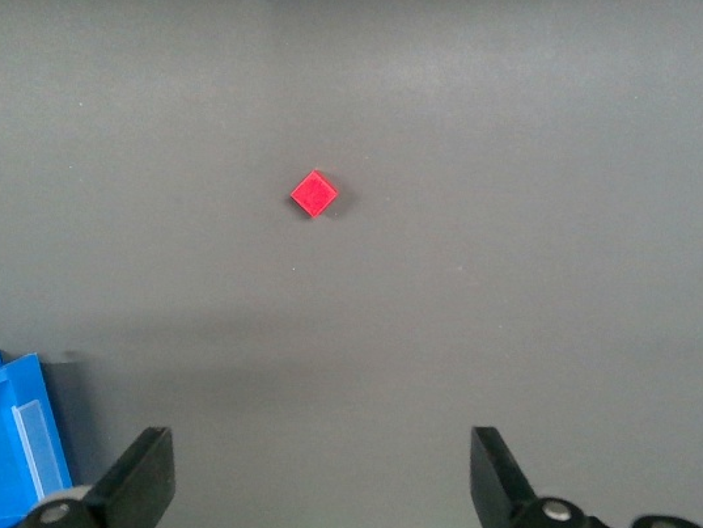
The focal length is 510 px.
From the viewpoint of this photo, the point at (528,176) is 56.2 centimeters away.
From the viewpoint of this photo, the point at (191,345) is 59.9 centimeters away.
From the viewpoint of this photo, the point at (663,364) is 60.6 centimeters away.
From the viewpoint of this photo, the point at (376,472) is 63.2 centimeters away.
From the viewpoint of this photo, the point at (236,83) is 54.1 centimeters away.
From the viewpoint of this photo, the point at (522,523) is 10.1 centimeters away.
